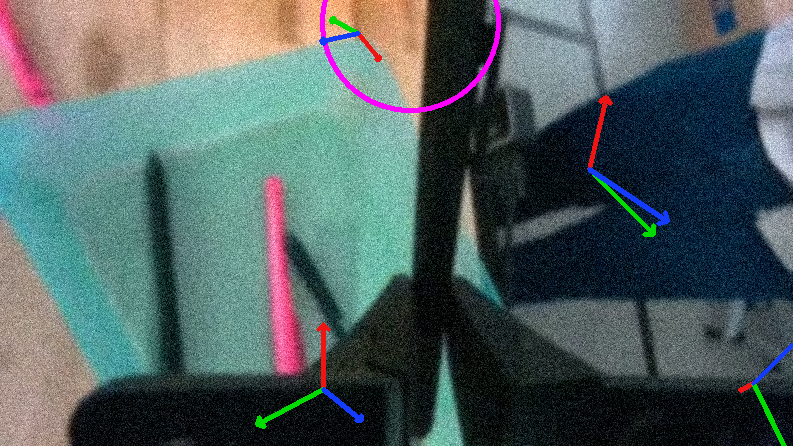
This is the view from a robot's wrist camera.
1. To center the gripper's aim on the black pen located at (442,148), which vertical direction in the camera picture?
Up
